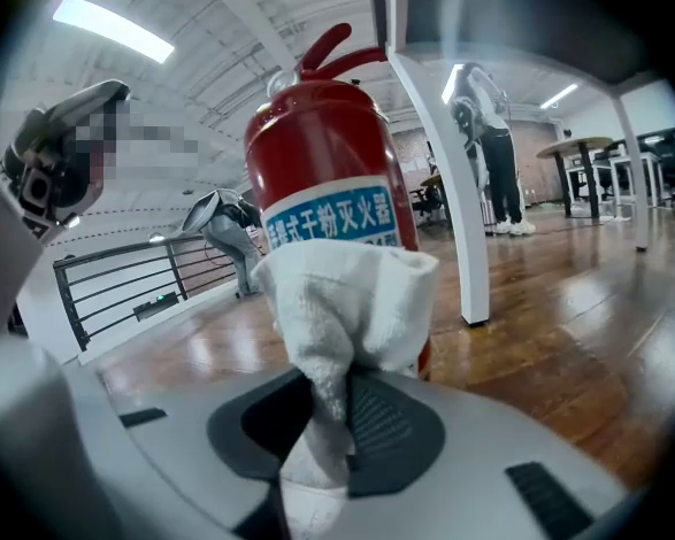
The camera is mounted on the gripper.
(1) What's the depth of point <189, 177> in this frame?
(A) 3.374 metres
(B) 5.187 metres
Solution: (A) 3.374 metres
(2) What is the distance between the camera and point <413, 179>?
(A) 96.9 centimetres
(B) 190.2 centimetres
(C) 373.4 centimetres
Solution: (C) 373.4 centimetres
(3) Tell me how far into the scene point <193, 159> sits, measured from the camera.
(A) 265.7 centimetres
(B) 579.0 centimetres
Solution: (A) 265.7 centimetres
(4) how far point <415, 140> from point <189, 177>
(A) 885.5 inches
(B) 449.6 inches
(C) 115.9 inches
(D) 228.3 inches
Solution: (D) 228.3 inches
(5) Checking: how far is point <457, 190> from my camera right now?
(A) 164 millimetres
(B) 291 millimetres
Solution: (B) 291 millimetres
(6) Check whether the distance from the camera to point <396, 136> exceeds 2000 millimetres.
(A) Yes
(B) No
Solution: (A) Yes
